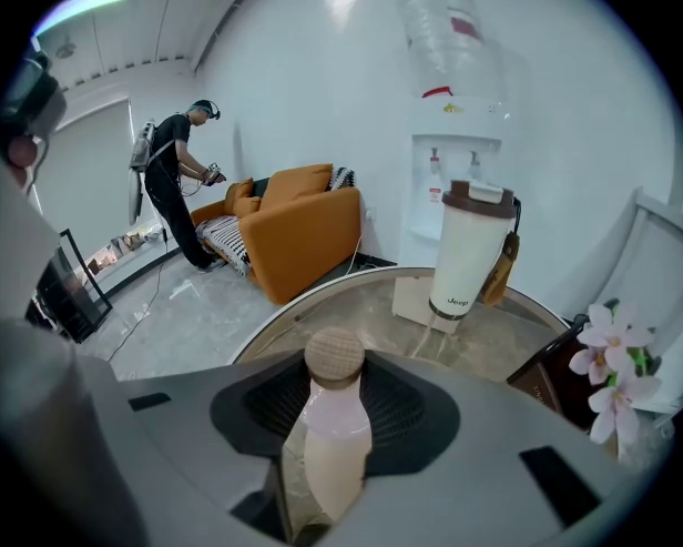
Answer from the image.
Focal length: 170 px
Is the orange sofa at <297, 232> or is the round cork-coloured cap at <335, 355> the farther one from the camera? -> orange sofa
From where this photo was taken, how far away is the tall cream tumbler at <470, 253>? Report lengths in cm. Digits only. -> 16.2
Tell me the distance from the viewpoint to the table at <318, 305>. Report lengths in cm. Digits only. -> 31.7
Kindly provide the distance between the orange sofa at <297, 232> and the round cork-coloured cap at <335, 355>. Report lengths in cm. Digits only. -> 63.3
